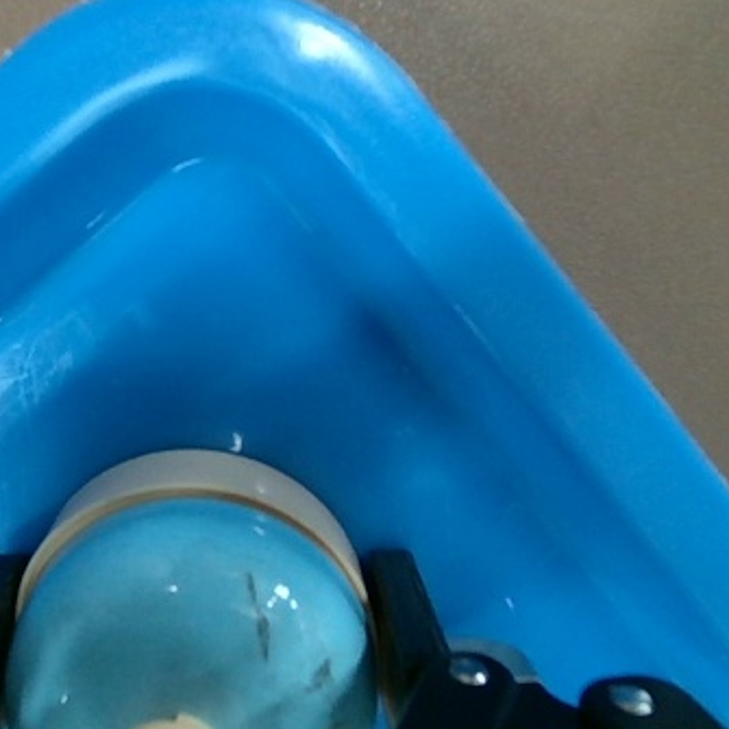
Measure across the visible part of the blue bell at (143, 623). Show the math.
True size ~ 5.4 cm
Edge pixels: (16, 623), (371, 623)
Apparent size = 371 - 16 = 355 px
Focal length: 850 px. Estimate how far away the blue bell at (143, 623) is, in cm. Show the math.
Distance = focal length * true size / apparent size = 850 * 5.4 / 355 = 12.9 cm
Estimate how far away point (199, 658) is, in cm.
11.5
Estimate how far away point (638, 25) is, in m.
0.138
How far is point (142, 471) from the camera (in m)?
0.143
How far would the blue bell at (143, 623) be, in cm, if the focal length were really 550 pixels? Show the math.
Distance = focal length * true size / apparent size = 550 * 5.4 / 355 = 8.4 cm
